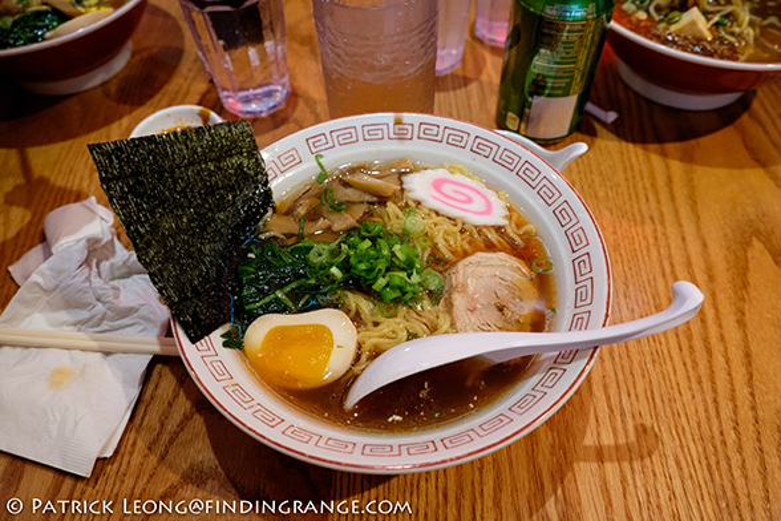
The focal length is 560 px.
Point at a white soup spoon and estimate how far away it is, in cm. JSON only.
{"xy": [514, 344], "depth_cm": 24.5}
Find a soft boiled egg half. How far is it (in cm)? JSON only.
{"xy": [300, 348], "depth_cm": 27.5}
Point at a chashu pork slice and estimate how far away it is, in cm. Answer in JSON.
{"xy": [490, 294], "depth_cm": 30.7}
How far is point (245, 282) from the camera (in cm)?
30.1
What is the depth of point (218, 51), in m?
0.403
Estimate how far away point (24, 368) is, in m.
0.284
